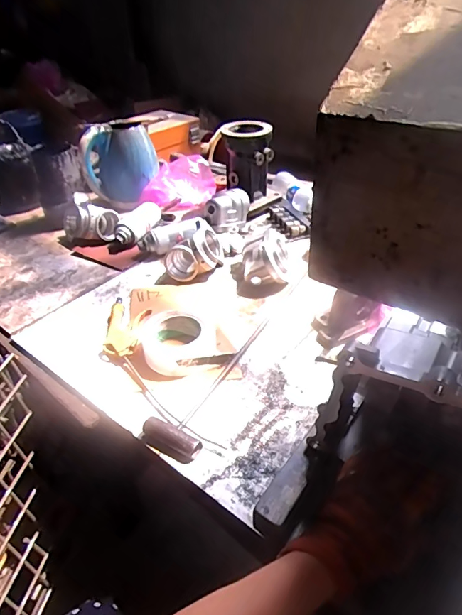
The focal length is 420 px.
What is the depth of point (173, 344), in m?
0.678
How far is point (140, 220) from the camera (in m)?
1.016
